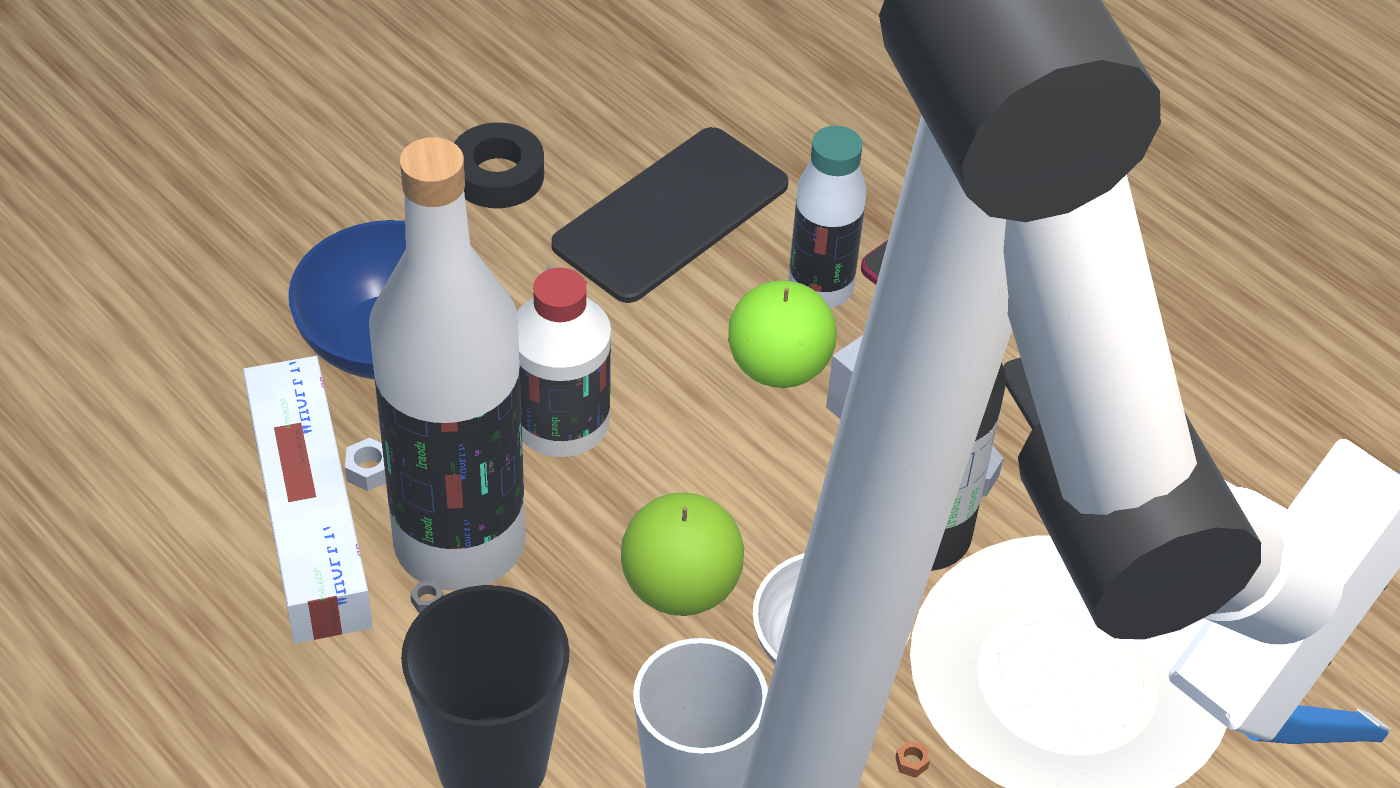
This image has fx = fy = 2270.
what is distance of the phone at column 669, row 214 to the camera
Roughly 1.47m.
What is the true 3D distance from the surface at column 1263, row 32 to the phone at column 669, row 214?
Roughly 0.47m.
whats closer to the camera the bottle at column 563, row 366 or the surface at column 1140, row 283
The surface at column 1140, row 283.
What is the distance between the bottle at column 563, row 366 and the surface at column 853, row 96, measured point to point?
Roughly 0.38m.
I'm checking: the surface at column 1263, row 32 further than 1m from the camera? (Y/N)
Y.
